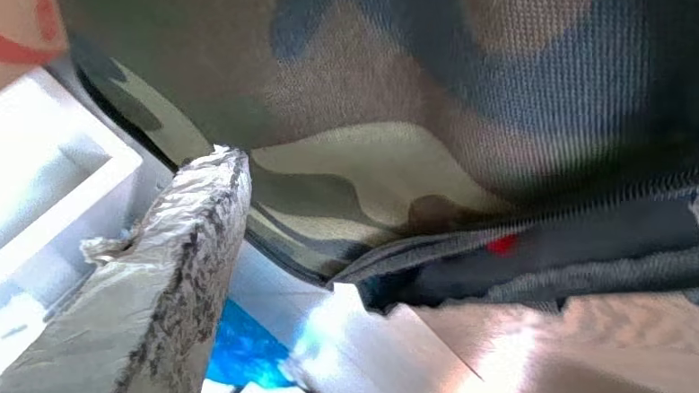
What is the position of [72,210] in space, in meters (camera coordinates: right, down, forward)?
(-0.322, 0.017, 0.723)

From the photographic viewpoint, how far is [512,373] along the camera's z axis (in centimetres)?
72.4

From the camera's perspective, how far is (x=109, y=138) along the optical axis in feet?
2.465

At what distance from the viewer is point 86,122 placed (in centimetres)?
75.2

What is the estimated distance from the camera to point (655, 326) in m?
0.440

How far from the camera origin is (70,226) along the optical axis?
2.422 ft

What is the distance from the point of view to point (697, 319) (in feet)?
1.306

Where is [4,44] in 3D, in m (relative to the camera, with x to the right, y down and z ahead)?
(-0.319, -0.141, 0.584)

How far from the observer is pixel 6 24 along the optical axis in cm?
55.5

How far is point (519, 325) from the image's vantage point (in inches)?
24.02

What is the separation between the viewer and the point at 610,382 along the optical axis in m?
0.559
